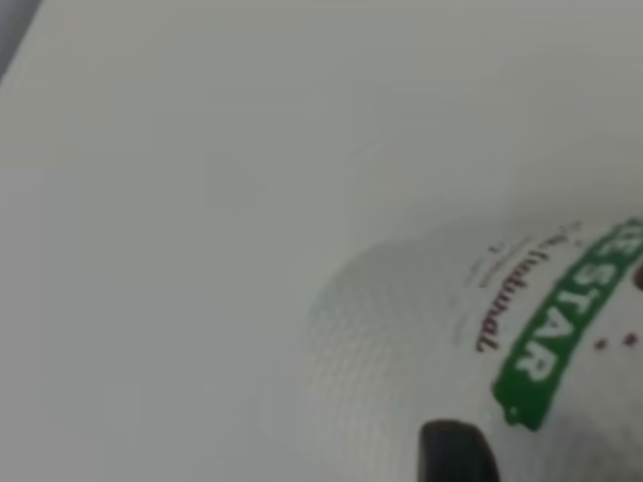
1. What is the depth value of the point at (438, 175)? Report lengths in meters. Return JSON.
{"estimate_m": 0.253}
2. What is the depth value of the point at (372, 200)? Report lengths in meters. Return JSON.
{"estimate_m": 0.267}
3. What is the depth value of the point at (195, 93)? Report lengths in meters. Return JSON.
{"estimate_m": 0.309}
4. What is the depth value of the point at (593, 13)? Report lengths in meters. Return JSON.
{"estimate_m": 0.223}
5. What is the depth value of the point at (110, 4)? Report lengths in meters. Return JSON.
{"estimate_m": 0.337}
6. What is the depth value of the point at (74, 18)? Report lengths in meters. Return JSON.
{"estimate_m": 0.351}
